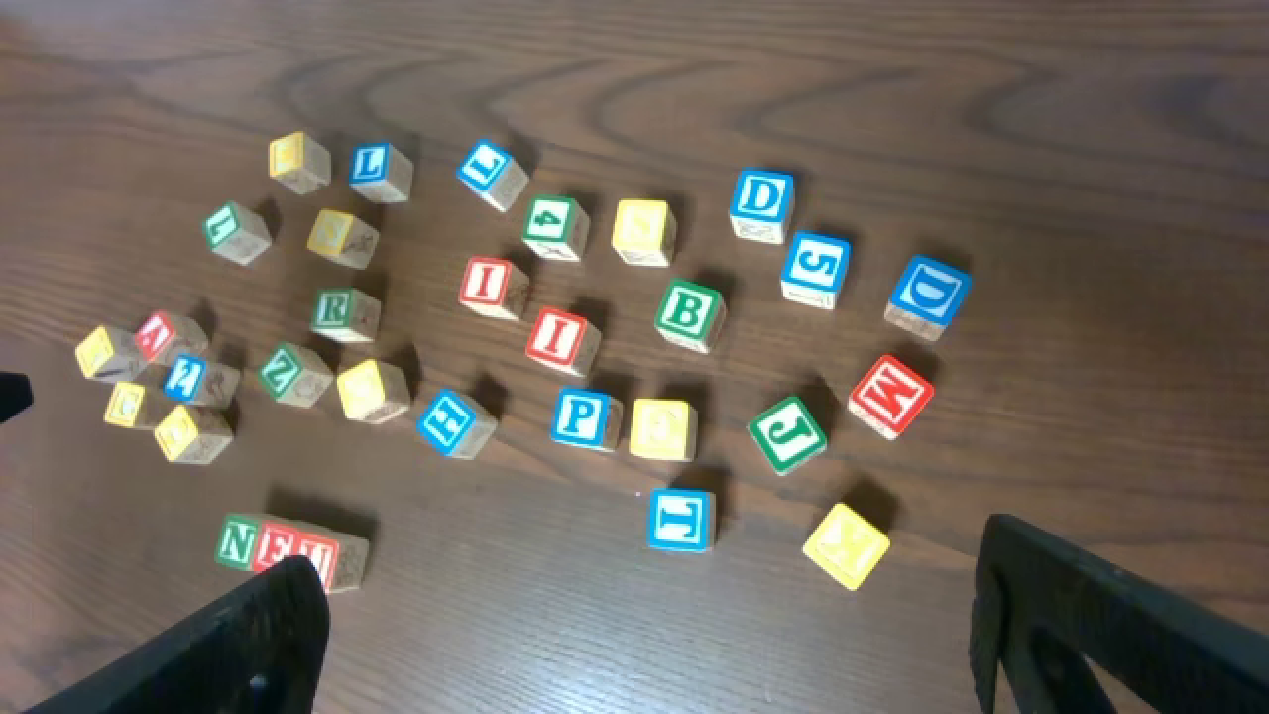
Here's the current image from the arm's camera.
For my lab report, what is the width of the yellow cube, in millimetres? Roughly 35 millimetres.
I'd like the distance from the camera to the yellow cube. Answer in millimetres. About 345 millimetres from the camera.
